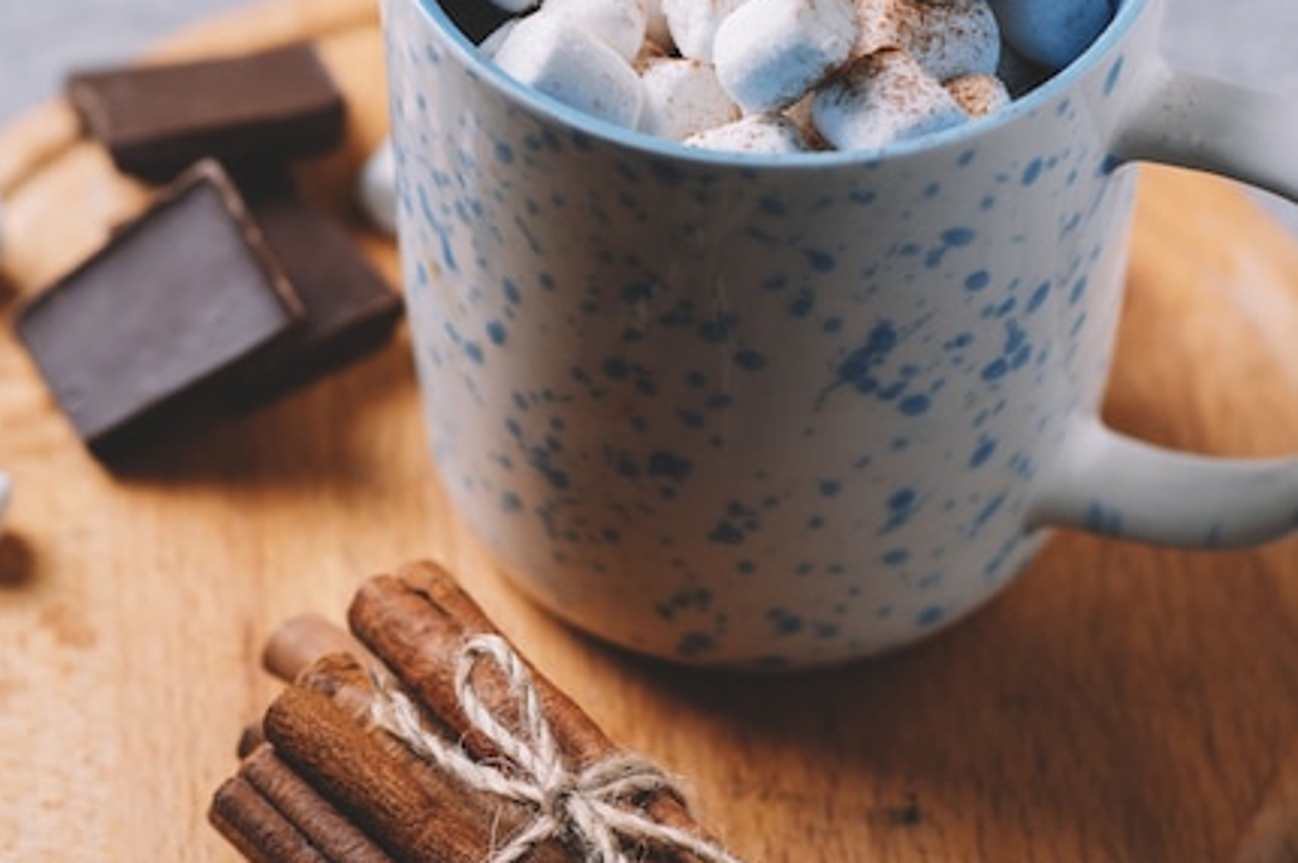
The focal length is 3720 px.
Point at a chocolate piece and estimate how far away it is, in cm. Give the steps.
Pixel: (167, 318)
Edge pixels: (58, 399), (264, 242)
Span in the image = sqrt((264 - 58)**2 + (399 - 242)**2) = 259 px
Real span ~ 3.0 cm
Depth = focal length * real span / span in the image = 3720 * 3.0 / 259 = 43.1 cm
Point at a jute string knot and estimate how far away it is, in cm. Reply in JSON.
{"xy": [572, 822], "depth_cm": 36.6}
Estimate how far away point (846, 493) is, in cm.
37.5
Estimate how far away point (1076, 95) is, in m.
0.351
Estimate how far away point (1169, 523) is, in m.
0.388
